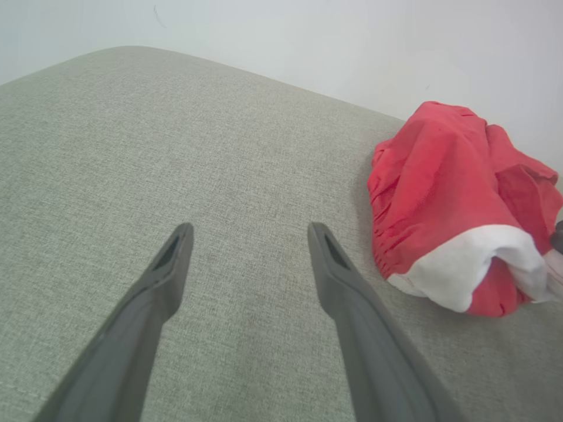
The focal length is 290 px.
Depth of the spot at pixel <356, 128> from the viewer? 35.3 centimetres.
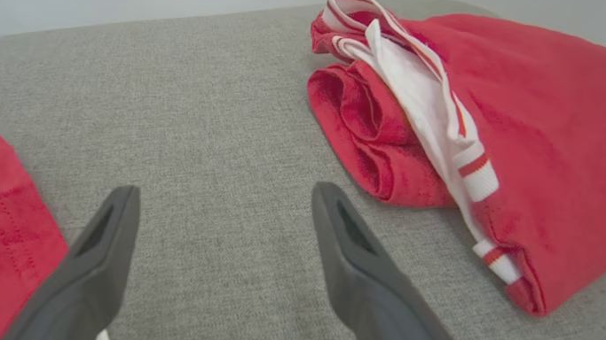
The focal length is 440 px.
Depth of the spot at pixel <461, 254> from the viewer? 17.6 centimetres.
